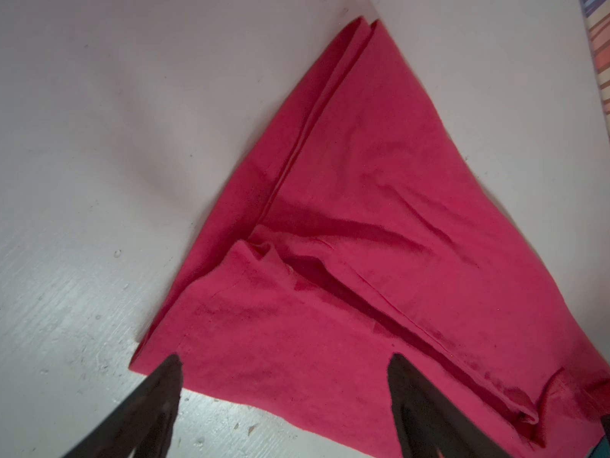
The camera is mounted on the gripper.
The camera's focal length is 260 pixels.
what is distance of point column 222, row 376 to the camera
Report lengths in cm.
~16.0 cm
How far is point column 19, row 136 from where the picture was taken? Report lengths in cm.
~10.0 cm
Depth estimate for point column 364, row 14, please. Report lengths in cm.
~15.4 cm
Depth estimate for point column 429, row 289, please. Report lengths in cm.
~21.9 cm
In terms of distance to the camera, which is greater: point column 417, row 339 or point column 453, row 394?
Point column 453, row 394
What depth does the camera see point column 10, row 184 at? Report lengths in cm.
~10.2 cm
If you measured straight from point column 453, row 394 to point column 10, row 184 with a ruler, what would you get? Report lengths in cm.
~36.2 cm
